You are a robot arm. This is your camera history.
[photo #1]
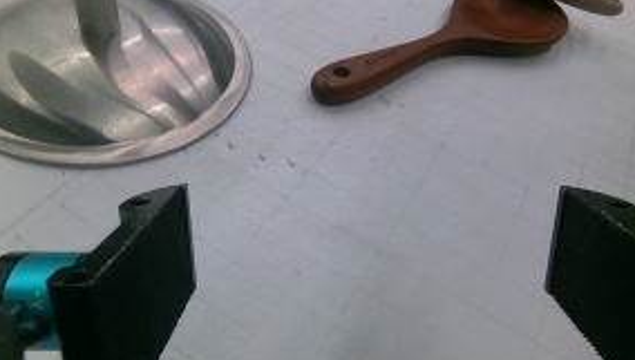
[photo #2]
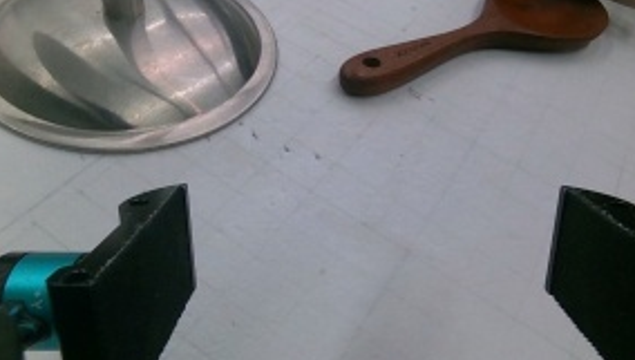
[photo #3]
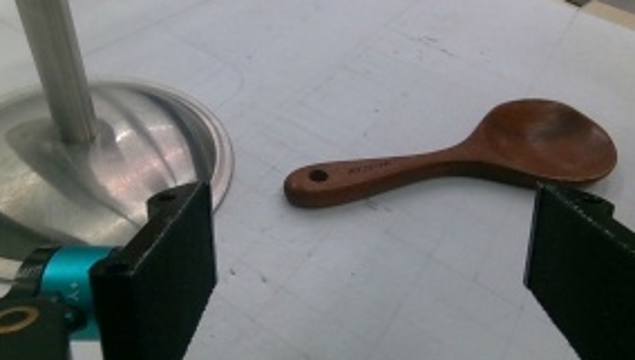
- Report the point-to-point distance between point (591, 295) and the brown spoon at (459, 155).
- 19.8 centimeters
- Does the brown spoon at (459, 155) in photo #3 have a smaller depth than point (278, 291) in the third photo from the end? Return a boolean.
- False
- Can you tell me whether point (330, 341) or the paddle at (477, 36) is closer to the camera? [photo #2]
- Point (330, 341)
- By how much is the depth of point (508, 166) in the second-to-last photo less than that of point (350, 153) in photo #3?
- 4.7 centimeters
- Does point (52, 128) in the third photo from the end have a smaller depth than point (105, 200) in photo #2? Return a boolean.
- False
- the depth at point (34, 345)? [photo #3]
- 5.9 centimeters
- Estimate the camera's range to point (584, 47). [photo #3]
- 42.2 centimeters
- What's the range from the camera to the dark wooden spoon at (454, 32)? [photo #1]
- 29.9 centimeters
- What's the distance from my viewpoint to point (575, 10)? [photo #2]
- 31.6 centimeters
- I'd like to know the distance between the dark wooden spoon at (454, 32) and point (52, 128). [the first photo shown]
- 22.9 centimeters
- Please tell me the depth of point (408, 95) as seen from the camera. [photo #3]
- 33.4 centimeters
